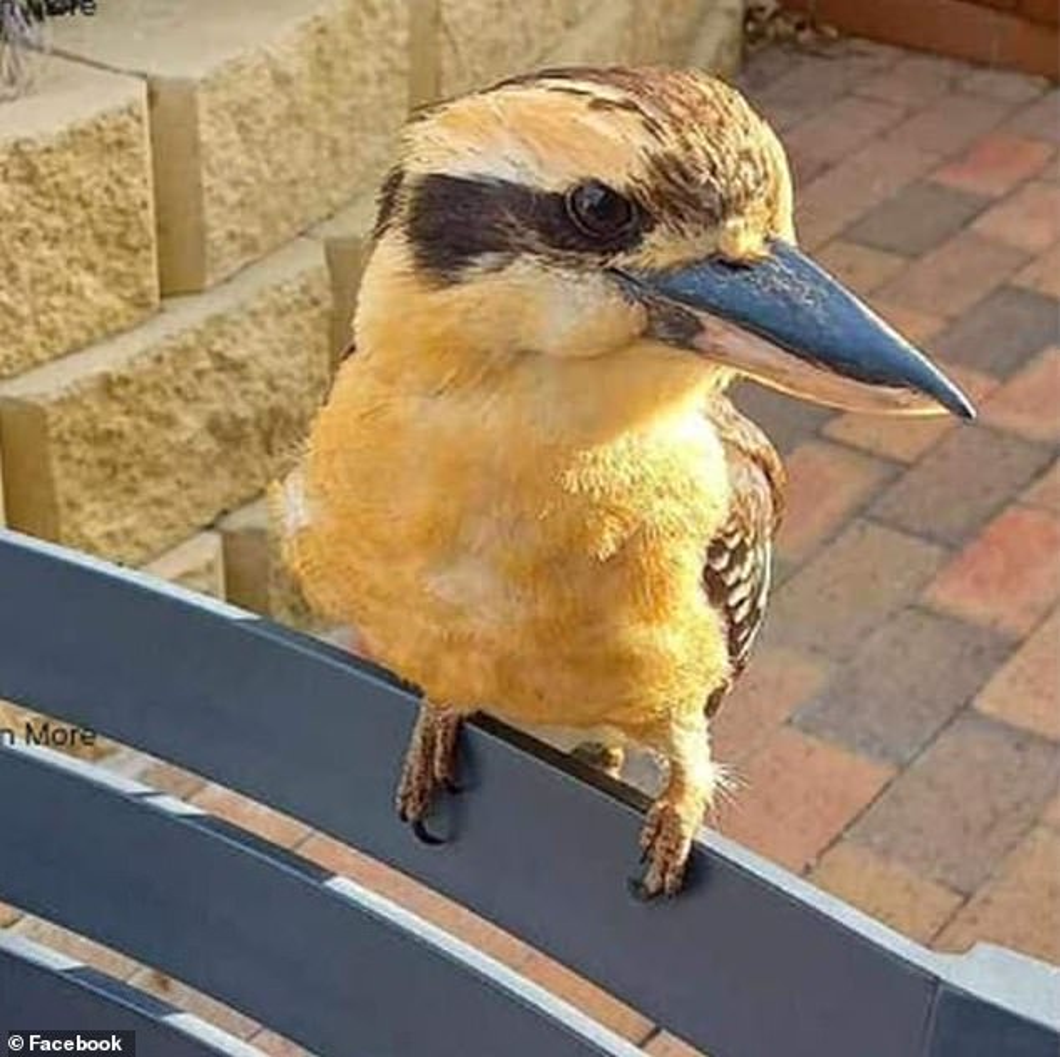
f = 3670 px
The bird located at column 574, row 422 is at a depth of 30 inches.
